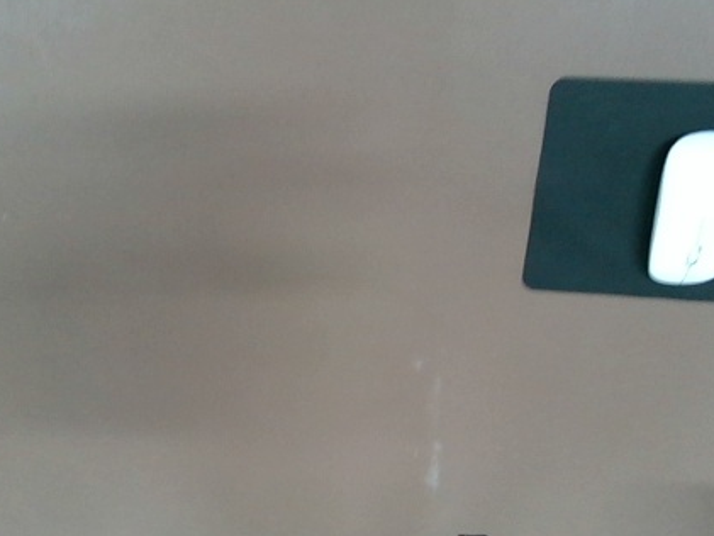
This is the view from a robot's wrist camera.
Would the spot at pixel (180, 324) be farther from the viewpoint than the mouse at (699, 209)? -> yes
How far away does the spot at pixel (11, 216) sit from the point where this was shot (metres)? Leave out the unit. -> 0.543
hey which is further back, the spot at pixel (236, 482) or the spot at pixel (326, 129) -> spot at pixel (236, 482)
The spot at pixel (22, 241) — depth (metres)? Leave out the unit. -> 0.552
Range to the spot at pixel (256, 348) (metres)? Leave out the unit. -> 0.577
